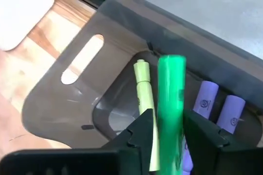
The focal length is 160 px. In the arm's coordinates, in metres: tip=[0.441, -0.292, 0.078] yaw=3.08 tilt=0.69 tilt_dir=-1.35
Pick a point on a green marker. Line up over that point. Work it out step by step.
Green marker: pixel (170, 116)
Where the gripper would land: (170, 114)
Gap right in the image ≈ 0.001 m
Gap up in the image ≈ -0.003 m
Image right, in the arm's axes = (cos(yaw), sin(yaw)) = (cos(3.08), sin(3.08)) = (-0.998, 0.062)
Image up, in the arm's axes = (-sin(yaw), cos(yaw)) = (-0.062, -0.998)
Move = gap right * image right + gap up * image up = 0.001 * (-0.998, 0.062) + (-0.003) * (-0.062, -0.998) = (-0.001, 0.003) m
New position = tip + move = (0.441, -0.292) + (-0.001, 0.003) = (0.440, -0.289) m
Distance to move = sqrt((-0.001)^2 + 0.003^2) = 0.003 m
Lined up before the move (within 0.02 m)? 0.003 < 0.02, so yes
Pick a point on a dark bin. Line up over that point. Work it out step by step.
Dark bin: pixel (69, 105)
Where the gripper would land: (170, 114)
Gap right in the image ≈ -0.144 m
Gap up in the image ≈ 0.024 m
Image right, in the arm's axes = (cos(yaw), sin(yaw)) = (cos(3.08), sin(3.08)) = (-0.998, 0.062)
Image up, in the arm's axes = (-sin(yaw), cos(yaw)) = (-0.062, -0.998)
Move = gap right * image right + gap up * image up = -0.144 * (-0.998, 0.062) + 0.024 * (-0.062, -0.998) = (0.142, -0.033) m
New position = tip + move = (0.441, -0.292) + (0.142, -0.033) = (0.583, -0.325) m
Distance to move = sqrt(0.142^2 + (-0.033)^2) = 0.146 m
Lined up before the move (within 0.02 m)? 0.146 >= 0.02, so no
